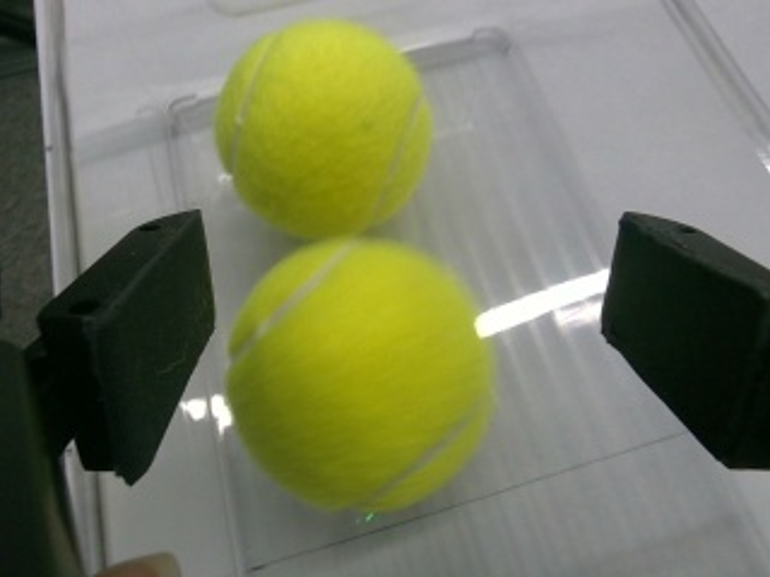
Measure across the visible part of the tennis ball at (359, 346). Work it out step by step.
Physical size ≈ 6.5 cm
Edges: (359, 241), (359, 508)
Size in the image = 508 - 241 = 267 px
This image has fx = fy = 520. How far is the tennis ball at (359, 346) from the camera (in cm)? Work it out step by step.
Distance from the camera = focal length * physical size / size in the image = 520 * 6.5 / 267 = 12.7 cm
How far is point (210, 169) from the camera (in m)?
0.209
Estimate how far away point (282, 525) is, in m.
0.155
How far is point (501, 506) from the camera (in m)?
0.157
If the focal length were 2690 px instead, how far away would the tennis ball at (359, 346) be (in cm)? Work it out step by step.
Distance from the camera = focal length * physical size / size in the image = 2690 * 6.5 / 267 = 65.5 cm
